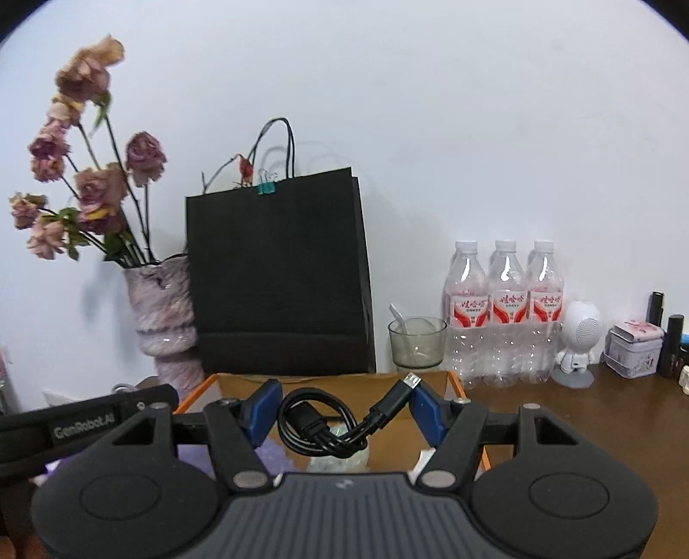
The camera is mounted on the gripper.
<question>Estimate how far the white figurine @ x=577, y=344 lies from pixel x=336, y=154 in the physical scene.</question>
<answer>0.479 meters</answer>
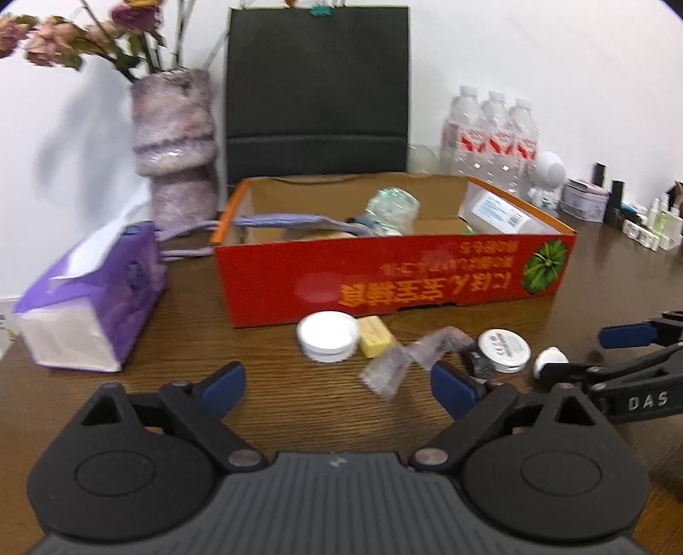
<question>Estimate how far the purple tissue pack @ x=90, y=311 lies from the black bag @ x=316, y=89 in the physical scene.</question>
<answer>0.370 meters</answer>
